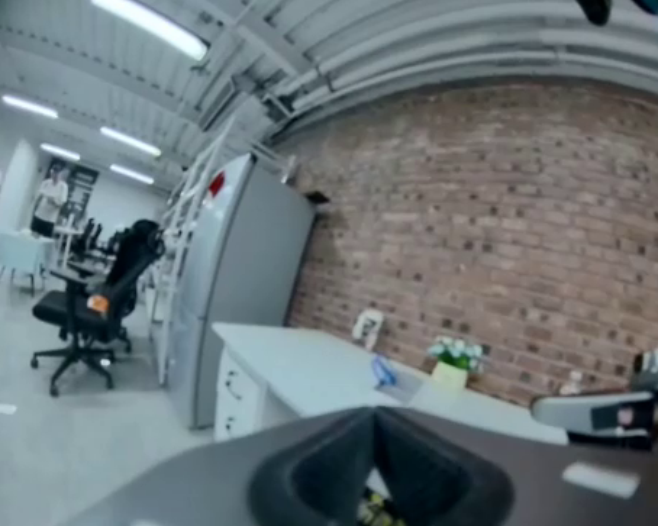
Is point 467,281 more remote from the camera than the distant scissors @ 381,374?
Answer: yes
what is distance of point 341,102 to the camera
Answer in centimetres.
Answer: Its depth is about 187.1 cm.
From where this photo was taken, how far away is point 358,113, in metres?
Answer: Point 358,113 sits about 1.622 m away.
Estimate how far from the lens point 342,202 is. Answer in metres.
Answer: I'd say 1.399 m.
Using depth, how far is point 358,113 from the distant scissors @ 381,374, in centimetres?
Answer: Close to 188.1 cm.
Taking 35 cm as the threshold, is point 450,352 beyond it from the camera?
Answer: yes
